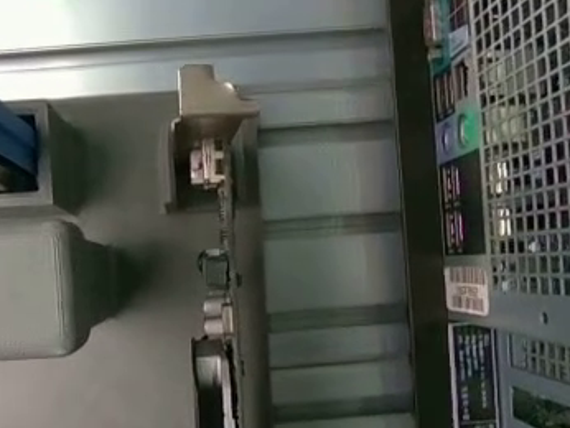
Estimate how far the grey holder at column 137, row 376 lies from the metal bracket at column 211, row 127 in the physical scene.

136 millimetres

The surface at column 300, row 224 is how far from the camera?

282 millimetres

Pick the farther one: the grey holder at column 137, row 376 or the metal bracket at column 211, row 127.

The grey holder

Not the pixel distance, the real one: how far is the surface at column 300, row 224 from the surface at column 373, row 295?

44 millimetres

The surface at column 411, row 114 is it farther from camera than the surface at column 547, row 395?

Yes

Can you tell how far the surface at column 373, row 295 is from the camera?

283 millimetres

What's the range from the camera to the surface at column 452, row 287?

265 millimetres

